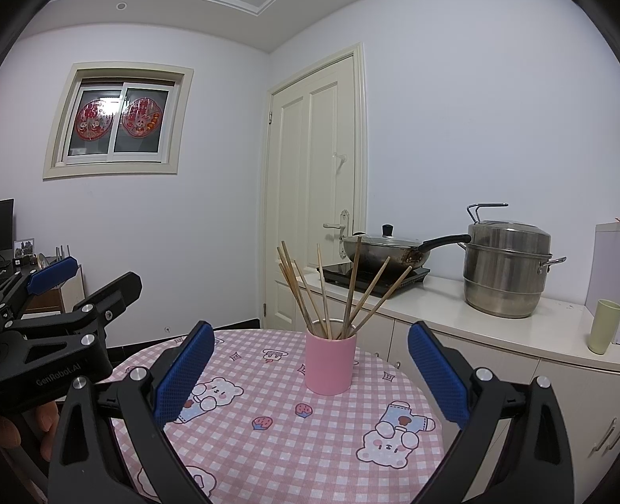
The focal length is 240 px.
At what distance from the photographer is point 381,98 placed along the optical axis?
3.353 ft

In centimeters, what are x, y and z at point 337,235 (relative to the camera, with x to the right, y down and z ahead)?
(14.9, -9.2, 131.6)

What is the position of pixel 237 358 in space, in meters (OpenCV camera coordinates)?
(-0.145, 0.213, 0.444)

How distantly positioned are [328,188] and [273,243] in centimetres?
64.3

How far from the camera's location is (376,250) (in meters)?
0.716

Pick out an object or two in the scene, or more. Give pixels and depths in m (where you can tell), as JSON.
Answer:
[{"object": "pale green cup", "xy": [604, 326]}, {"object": "pink cup", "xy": [330, 365], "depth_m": 0.338}, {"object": "white counter", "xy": [487, 319], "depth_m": 0.463}, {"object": "round table", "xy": [271, 442], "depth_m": 0.240}, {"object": "steel steamer pot", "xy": [505, 268], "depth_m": 0.455}, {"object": "lidded wok", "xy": [386, 251]}]

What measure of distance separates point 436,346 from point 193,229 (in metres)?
1.719

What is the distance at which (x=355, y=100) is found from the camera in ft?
3.729

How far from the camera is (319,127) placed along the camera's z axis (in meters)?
1.356

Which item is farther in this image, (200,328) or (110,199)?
(110,199)

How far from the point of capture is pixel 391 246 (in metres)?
0.688

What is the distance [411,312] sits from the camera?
542 mm

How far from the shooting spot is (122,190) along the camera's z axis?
1194 mm

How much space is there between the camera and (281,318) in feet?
5.786

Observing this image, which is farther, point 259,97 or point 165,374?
point 259,97

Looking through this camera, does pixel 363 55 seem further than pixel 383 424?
Yes

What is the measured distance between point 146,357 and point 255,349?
23.9 cm

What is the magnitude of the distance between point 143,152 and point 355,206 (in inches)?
57.55
